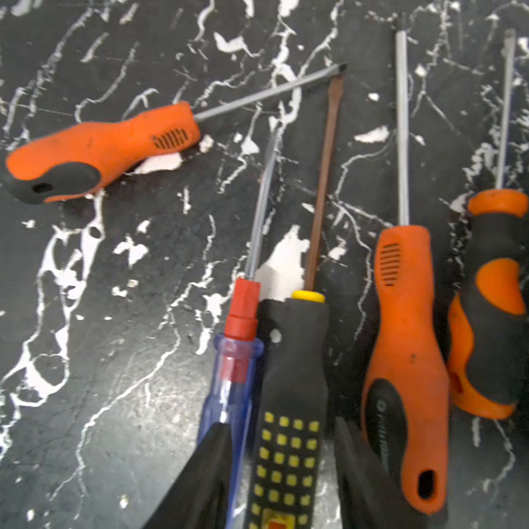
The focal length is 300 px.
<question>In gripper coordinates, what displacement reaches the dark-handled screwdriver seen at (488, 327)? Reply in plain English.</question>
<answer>The fingertips will meet the dark-handled screwdriver seen at (488, 327) after a gripper-frame move of 7 cm right, 2 cm up and 3 cm forward.</answer>
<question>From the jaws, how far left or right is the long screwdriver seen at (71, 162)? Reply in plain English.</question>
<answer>The arm's lateral step to align the jaws with the long screwdriver seen at (71, 162) is 9 cm left.</answer>
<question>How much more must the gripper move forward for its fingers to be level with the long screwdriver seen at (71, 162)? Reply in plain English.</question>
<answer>The approach depth from the fingertips to the long screwdriver seen at (71, 162) is about 7 cm.</answer>
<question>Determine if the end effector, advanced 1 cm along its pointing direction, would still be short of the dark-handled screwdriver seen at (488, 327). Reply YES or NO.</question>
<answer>YES</answer>
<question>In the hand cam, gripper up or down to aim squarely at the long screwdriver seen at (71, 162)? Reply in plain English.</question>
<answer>Judging by the wrist camera, the tool tip reaches alignment with the long screwdriver seen at (71, 162) by moving up.</answer>
